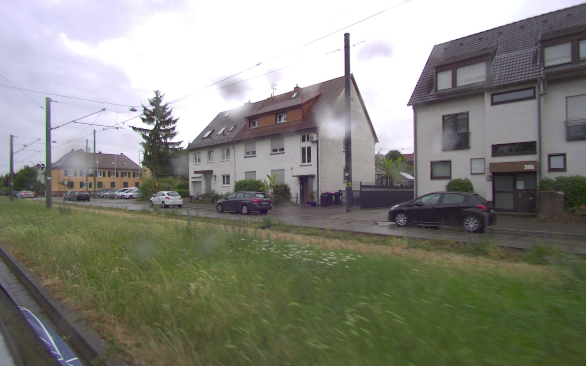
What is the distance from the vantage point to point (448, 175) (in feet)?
62.1

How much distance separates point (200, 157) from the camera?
37.0 meters

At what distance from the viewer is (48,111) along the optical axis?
18.8 m

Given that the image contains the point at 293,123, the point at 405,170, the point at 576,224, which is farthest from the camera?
the point at 405,170

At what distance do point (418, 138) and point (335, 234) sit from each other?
13.2 metres

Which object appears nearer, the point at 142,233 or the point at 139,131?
the point at 142,233

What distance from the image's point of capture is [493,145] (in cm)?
1684

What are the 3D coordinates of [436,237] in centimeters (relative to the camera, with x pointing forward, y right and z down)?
(977, 476, 172)

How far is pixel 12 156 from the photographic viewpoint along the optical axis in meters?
31.3

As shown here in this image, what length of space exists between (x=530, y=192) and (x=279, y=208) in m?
16.0

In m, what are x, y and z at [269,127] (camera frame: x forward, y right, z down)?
(29.92, -1.88, -5.20)

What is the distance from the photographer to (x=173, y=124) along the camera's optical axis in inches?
1708

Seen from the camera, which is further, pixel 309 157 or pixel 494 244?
pixel 309 157

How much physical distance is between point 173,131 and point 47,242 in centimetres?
3788

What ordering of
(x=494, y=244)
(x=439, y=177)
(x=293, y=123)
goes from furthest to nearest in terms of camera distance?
1. (x=293, y=123)
2. (x=439, y=177)
3. (x=494, y=244)

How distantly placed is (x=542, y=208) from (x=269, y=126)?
21.7 metres

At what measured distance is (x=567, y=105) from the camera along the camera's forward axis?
15121mm

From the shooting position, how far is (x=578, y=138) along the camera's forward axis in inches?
587

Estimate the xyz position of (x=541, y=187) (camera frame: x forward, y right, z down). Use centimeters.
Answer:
(1469, 1223, 26)

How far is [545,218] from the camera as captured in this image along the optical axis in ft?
43.8

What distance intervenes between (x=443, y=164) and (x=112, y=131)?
2242cm

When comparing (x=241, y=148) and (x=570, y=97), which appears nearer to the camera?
(x=570, y=97)

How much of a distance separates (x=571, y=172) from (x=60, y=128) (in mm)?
28795
